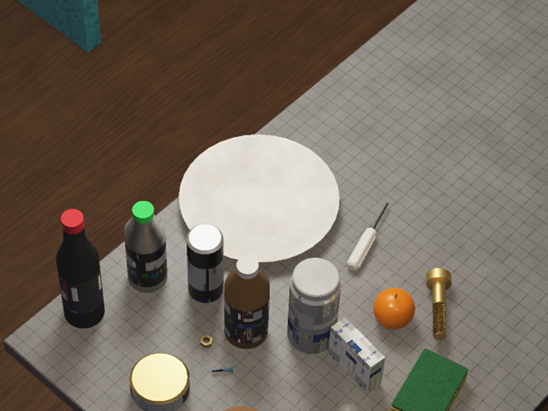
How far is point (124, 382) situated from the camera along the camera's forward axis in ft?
7.34

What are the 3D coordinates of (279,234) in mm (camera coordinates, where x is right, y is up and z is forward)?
(9, -44, 2397)

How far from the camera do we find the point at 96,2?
3351 millimetres

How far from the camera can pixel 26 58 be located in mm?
3427

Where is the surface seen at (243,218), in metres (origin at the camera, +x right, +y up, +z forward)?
(-0.047, -0.020, 2.413)

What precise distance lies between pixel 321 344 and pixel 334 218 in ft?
0.75

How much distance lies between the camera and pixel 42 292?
120.47 inches

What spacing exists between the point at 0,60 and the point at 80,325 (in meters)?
1.28

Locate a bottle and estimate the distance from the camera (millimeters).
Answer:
(145, 249), 2243 millimeters

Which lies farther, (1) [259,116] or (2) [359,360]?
(1) [259,116]

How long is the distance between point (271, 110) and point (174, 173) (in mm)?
268

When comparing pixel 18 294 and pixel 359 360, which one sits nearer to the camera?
pixel 359 360

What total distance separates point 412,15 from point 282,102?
0.72 metres

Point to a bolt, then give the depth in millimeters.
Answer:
[438, 288], 2315 millimeters

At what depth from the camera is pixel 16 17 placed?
3500 mm

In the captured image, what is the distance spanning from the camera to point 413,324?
7.575ft

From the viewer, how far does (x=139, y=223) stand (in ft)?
7.29

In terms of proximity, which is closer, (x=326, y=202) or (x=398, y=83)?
(x=326, y=202)

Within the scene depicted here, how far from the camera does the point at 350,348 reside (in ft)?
7.21
